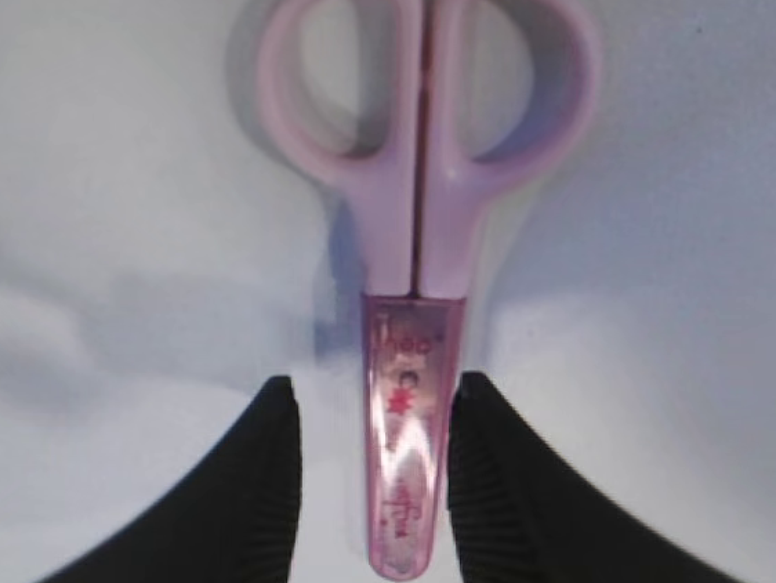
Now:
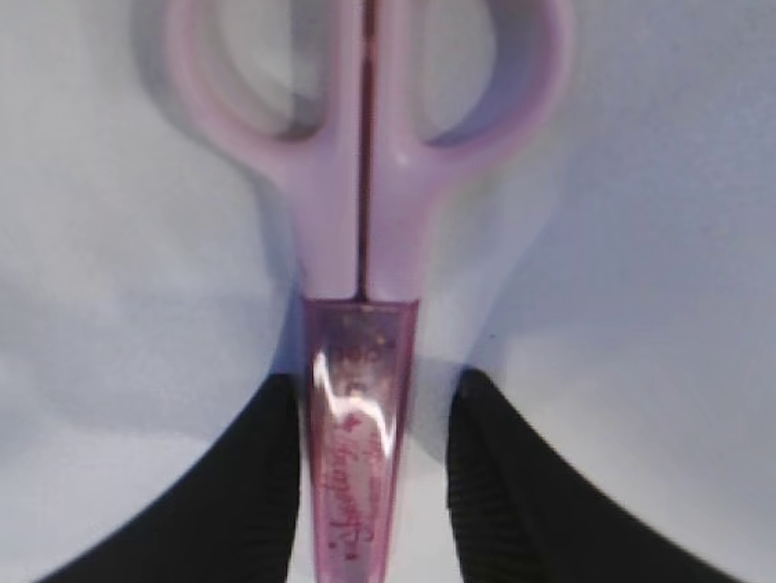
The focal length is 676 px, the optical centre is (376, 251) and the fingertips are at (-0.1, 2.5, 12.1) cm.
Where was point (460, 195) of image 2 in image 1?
[502, 206]
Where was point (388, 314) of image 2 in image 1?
[438, 309]
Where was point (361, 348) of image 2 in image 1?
[413, 340]
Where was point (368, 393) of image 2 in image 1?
[419, 381]
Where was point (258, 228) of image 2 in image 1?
[324, 234]
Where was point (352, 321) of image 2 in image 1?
[406, 315]
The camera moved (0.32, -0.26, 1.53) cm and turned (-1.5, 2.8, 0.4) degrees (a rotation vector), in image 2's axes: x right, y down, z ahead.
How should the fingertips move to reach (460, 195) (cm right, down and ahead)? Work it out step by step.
In image 1: (502, 206)
Lens distortion: small
With the camera's turn undone = (502, 206) rotated by (1.5, -2.8, -0.4) degrees = (468, 188)
Shift in x = 468 - 460 = 8 px, too small to triangulate
Depth by eye ≈ 10.2 cm
Right of the camera = (x - centre x) × depth / focal length = (460 - 376) × 10.2 / 676 = 1.3 cm
Down from the camera = (y - centre y) × depth / focal length = (195 - 251) × 10.2 / 676 = -0.8 cm
From the fingertips = (right, down, depth) - fingertips = (1.3, -0.8, 10.2) - (-0.1, 2.5, 12.1) = (1.4, -3.3, -1.9) cm
Would closing now pinch that exact spot? no
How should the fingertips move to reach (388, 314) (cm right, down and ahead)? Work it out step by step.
In image 1: (438, 309)
Lens distortion: small
With the camera's turn undone = (438, 309) rotated by (1.5, -2.8, -0.4) degrees = (405, 291)
Shift in y = 291 - 314 = -23 px
Pixels from centre = 291 - 251 = 40 px
Depth = (focal length × move down - pixels from centre × move ahead) / shift = (676 × (-0.26) - 40 × 1.53) / (-23) = (-175.76 - 61.2) / (-23) = -236.96 / (-23) = 10.3 cm
Right of the camera = (x - centre x) × depth / focal length = (388 - 376) × 10.3 / 676 = 0.2 cm
Down from the camera = (y - centre y) × depth / focal length = (314 - 251) × 10.3 / 676 = 1.0 cm
From the fingertips = (right, down, depth) - fingertips = (0.2, 1.0, 10.3) - (-0.1, 2.5, 12.1) = (0.3, -1.5, -1.8) cm
Would closing now pinch that exact spot? no
